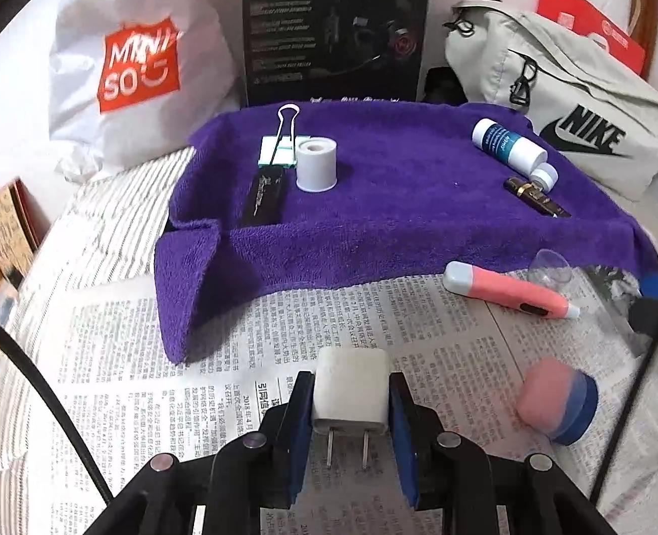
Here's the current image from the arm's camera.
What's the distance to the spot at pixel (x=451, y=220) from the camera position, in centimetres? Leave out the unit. 14.2
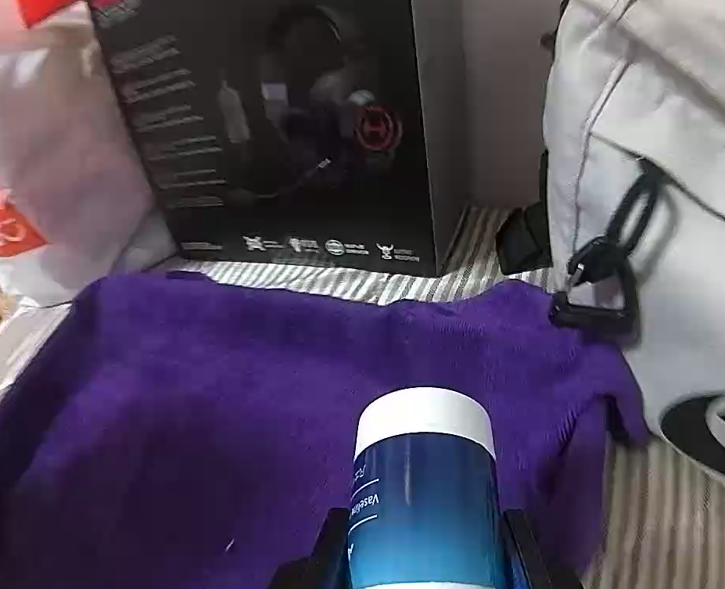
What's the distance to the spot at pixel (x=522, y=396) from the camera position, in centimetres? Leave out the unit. 19.2
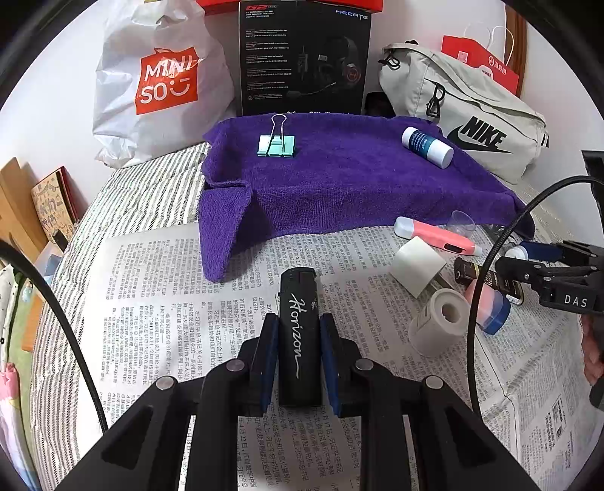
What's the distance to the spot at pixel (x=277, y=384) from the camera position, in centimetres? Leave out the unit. 10.6
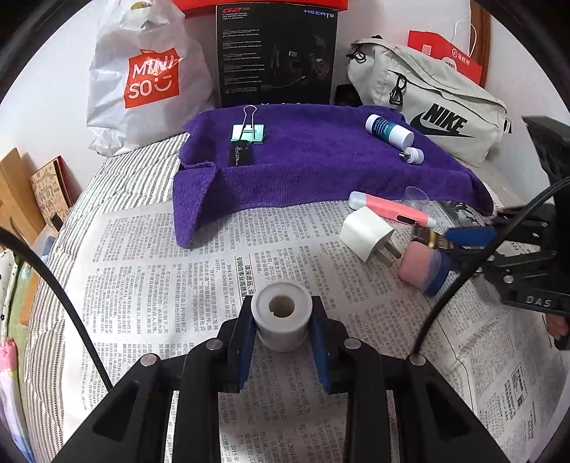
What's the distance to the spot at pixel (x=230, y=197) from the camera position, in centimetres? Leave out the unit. 16.8
